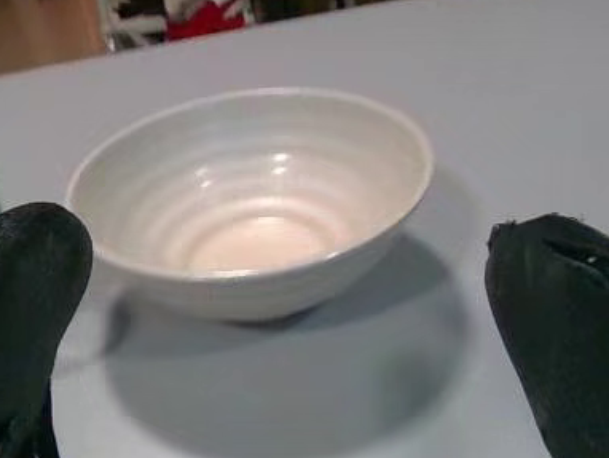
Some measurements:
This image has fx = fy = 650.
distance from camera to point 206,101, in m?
It's about 0.332 metres away.
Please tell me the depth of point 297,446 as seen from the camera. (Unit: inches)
I'd estimate 9.3 inches.
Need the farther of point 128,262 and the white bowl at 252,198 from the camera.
The white bowl at 252,198 is further away.
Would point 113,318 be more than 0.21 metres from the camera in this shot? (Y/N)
Y
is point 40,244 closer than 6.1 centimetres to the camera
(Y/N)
N
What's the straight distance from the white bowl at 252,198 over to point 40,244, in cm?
25.2 centimetres
